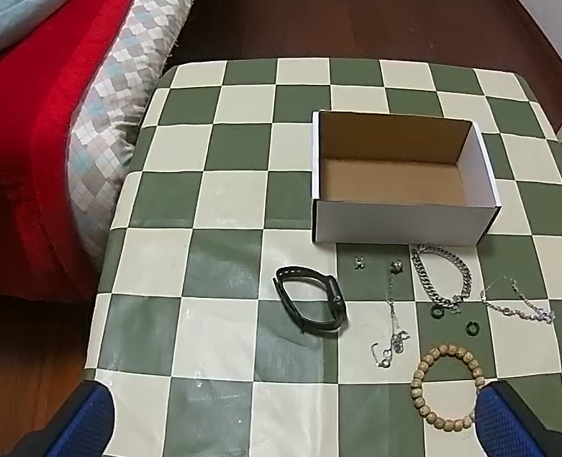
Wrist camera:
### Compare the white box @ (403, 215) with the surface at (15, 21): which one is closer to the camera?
white box @ (403, 215)

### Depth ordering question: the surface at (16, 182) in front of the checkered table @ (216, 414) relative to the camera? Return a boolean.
False

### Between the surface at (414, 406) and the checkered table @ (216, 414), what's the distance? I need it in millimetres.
170

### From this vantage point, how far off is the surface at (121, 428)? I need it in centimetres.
34.1

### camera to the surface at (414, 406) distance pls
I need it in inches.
13.6

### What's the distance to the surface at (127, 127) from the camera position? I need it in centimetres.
57.6

